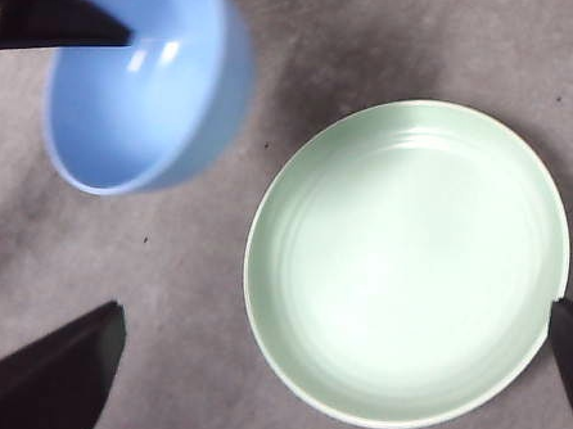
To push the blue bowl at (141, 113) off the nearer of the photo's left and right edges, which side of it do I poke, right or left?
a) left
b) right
b
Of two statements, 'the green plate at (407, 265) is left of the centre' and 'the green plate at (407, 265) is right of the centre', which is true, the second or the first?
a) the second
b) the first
a
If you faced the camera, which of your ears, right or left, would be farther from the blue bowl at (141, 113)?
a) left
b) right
a
